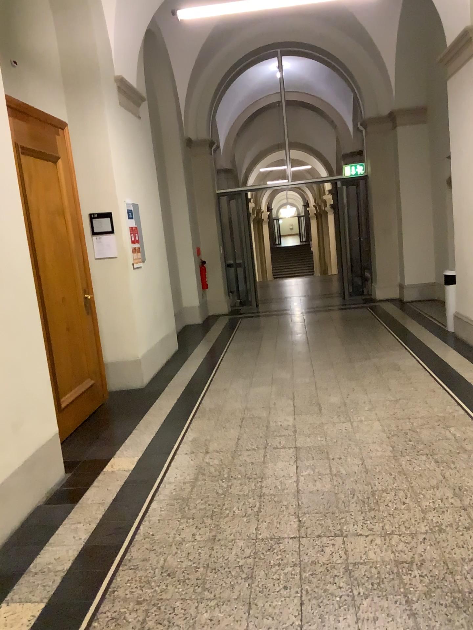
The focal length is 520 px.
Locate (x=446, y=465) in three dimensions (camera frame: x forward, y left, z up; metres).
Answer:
(2.94, -1.18, -0.88)

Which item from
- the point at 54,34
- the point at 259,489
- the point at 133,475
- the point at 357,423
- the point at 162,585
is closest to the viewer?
the point at 162,585

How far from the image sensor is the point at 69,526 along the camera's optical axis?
2.70m

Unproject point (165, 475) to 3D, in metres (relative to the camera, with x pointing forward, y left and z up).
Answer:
(3.19, 0.43, -1.02)

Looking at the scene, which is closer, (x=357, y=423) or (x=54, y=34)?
(x=357, y=423)

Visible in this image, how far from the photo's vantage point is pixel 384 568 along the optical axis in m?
2.15

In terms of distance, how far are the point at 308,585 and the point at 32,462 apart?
168cm

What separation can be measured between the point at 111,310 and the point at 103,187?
3.81ft

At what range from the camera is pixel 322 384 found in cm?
467

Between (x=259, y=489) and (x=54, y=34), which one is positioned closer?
(x=259, y=489)

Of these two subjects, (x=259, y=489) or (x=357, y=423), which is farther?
(x=357, y=423)

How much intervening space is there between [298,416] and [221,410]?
647mm

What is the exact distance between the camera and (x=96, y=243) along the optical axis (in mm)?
4875

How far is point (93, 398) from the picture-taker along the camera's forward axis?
449 cm

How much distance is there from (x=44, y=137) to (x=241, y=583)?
11.1 feet

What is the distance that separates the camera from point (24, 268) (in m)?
3.02

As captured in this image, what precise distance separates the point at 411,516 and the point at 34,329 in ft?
7.33

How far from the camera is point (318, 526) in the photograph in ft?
8.18

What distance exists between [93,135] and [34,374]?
2.84m

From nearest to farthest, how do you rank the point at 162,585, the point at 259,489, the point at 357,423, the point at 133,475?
the point at 162,585, the point at 259,489, the point at 133,475, the point at 357,423

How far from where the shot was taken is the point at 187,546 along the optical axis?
2.44 metres

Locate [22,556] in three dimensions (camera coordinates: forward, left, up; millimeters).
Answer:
(2465, 1003, -1168)

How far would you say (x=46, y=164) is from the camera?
404cm
